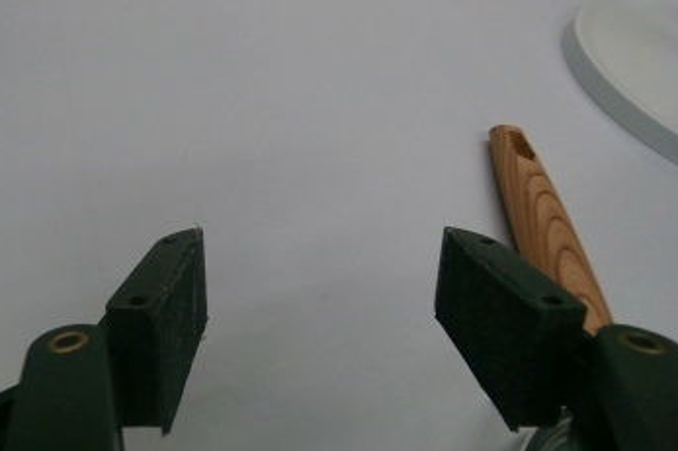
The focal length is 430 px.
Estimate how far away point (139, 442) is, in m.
0.115
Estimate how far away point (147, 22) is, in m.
0.236
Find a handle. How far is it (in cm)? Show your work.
Position in the image: (548, 229)
Edges: (515, 242), (570, 217)
Size in pixels = sqrt((570 - 515)^2 + (242 - 217)^2) = 60 px
Actual size ≈ 2.1 cm
Depth = focal length * actual size / size in pixels = 430 * 2.1 / 60 = 15.1 cm
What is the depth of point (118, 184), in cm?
16.6
